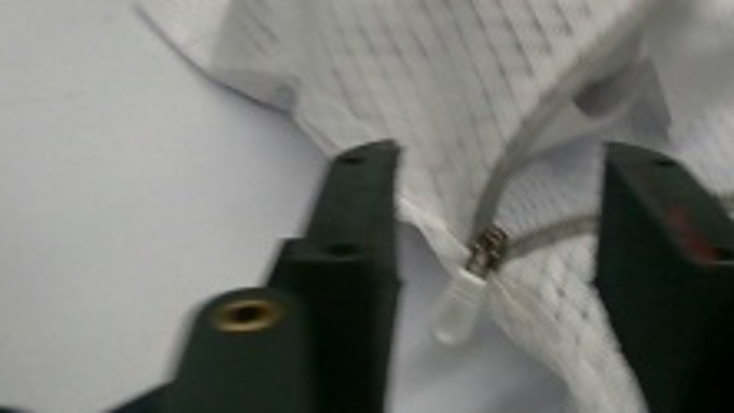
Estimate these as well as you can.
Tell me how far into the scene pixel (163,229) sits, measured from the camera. 0.246m.
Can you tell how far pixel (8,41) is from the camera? 0.354m.
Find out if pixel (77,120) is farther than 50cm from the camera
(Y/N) N.
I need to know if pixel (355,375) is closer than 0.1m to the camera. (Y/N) Y.
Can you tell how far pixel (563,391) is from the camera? 0.187m.
